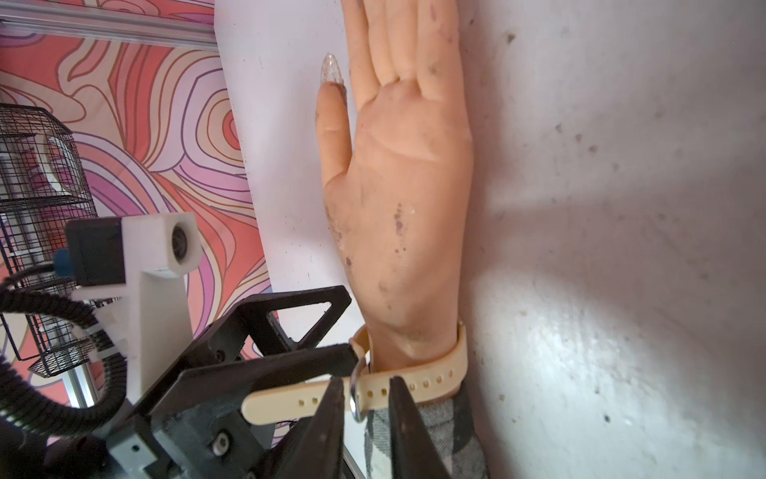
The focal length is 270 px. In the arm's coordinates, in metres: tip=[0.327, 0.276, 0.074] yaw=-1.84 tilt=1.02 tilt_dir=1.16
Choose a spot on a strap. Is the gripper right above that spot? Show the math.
Strap: pixel (432, 380)
Going straight down, the gripper lands at: (461, 343)
Offset right in the picture ~ 0.000 m
Offset up in the picture ~ -0.009 m
Picture right, in the arm's axes = (cos(yaw), sin(yaw)) = (cos(-1.84), sin(-1.84)) = (-0.266, -0.964)
Picture up, in the arm's axes = (-sin(yaw), cos(yaw)) = (0.964, -0.266)
Move = offset right * picture right + offset up * picture up = 0.000 * (-0.266, -0.964) + (-0.009) * (0.964, -0.266) = (-0.009, 0.002) m
Goal = tip + move = (0.327, 0.276) + (-0.009, 0.002) = (0.318, 0.278) m
Length of the move = sqrt((-0.009)**2 + 0.002**2) = 0.009 m
Lined up (within 0.02 m)? 0.009 < 0.02, so yes
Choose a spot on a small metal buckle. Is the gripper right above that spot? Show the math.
Small metal buckle: pixel (357, 413)
Going straight down, the gripper lands at: (461, 343)
Offset right in the picture ~ -0.010 m
Offset up in the picture ~ -0.019 m
Picture right, in the arm's axes = (cos(yaw), sin(yaw)) = (cos(-1.84), sin(-1.84)) = (-0.266, -0.964)
Picture up, in the arm's axes = (-sin(yaw), cos(yaw)) = (0.964, -0.266)
Move = offset right * picture right + offset up * picture up = -0.010 * (-0.266, -0.964) + (-0.019) * (0.964, -0.266) = (-0.016, 0.015) m
Goal = tip + move = (0.327, 0.276) + (-0.016, 0.015) = (0.311, 0.291) m
Length of the move = sqrt((-0.016)**2 + 0.015**2) = 0.022 m
Lined up (within 0.02 m)? 0.022 >= 0.02, so no
